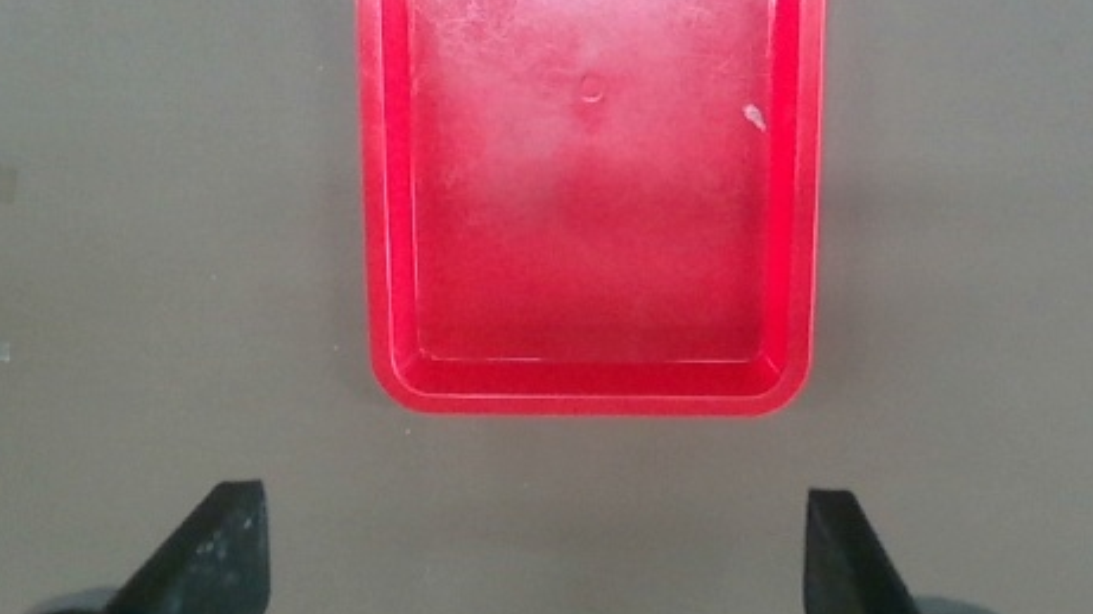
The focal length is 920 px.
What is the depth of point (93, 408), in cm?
59.2
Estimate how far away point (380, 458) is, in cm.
59.3
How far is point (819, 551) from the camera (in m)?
0.137
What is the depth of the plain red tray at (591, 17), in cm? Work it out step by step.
True size ≈ 26.2 cm
Edges: (363, 128), (819, 128)
Size in pixels = 819 - 363 = 456 px
Distance from the camera = focal length × true size / size in pixels = 920 × 26.2 / 456 = 52.9 cm
